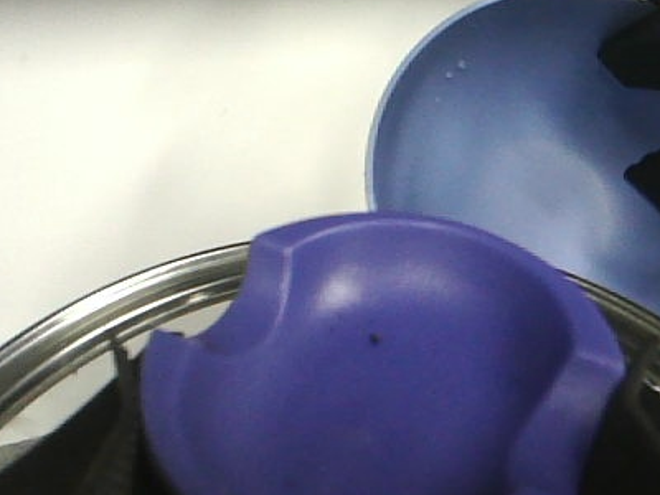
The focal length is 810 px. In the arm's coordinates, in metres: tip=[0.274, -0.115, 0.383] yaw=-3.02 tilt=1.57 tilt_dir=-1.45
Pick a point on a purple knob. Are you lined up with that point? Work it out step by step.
Purple knob: at (367, 436)
Where the gripper would land, going straight down: (381, 394)
Error right in the image ≈ -0.001 m
Error up in the image ≈ -0.012 m
Image right, in the arm's axes = (cos(yaw), sin(yaw)) = (cos(-3.02), sin(-3.02)) = (-0.993, -0.121)
Image up, in the arm's axes = (-sin(yaw), cos(yaw)) = (0.121, -0.993)
Move = error right × image right + error up × image up = -0.001 × (-0.993, -0.121) + (-0.012) × (0.121, -0.993) = (0.000, 0.012) m
Target = tip + move = (0.274, -0.115) + (0.000, 0.012) = (0.274, -0.103) m
Length of the move = √(0.000² + 0.012²) = 0.012 m
Lined up (within 0.02 m)? 0.012 < 0.02, so yes
